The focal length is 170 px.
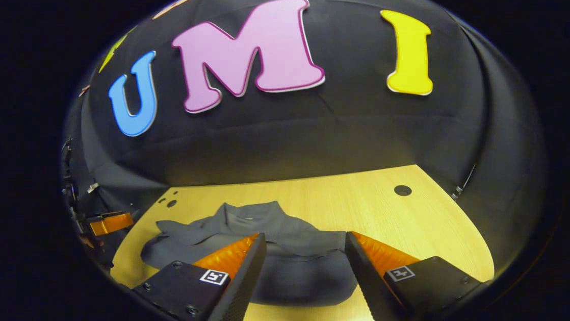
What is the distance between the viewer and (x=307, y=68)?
301mm

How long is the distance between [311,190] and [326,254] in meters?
0.253

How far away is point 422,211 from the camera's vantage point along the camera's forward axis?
285mm

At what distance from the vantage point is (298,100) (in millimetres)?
358

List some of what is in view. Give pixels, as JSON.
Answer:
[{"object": "garment", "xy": [305, 272]}]

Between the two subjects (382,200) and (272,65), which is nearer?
(272,65)

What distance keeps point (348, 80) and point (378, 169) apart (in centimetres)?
35.4

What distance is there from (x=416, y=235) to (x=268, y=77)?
511 millimetres

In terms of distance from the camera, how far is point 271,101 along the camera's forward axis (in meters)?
0.363

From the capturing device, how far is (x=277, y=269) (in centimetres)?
24.0

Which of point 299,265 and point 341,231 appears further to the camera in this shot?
point 341,231

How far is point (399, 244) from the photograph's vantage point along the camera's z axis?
233 millimetres

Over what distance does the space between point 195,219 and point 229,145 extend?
29.4cm

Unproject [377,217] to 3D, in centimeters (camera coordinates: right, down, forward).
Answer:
(21.7, 15.3, 32.4)

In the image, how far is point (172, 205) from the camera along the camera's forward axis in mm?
539

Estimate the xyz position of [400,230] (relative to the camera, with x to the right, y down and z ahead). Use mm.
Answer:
(251, 176, 262)

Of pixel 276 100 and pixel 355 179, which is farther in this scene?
pixel 355 179

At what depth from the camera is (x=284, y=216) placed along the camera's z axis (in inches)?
15.34
